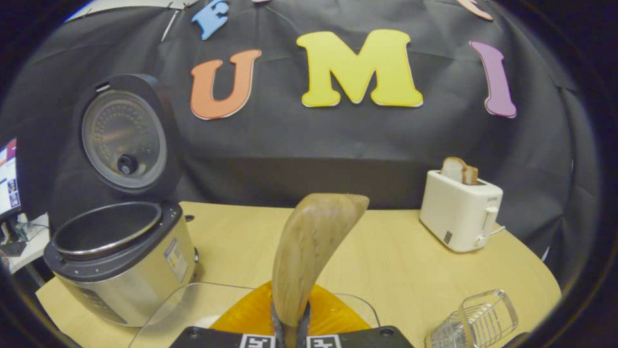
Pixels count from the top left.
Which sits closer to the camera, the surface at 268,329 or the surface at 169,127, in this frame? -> The surface at 268,329.
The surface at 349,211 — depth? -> ~8.6 centimetres.
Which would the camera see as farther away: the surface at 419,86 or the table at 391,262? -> The surface at 419,86.
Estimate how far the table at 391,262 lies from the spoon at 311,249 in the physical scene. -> ~35.4 centimetres.
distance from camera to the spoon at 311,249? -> ~8.1 centimetres.
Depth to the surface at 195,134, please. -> ~77.1 centimetres.
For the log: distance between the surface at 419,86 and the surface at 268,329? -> ~68.0 centimetres.
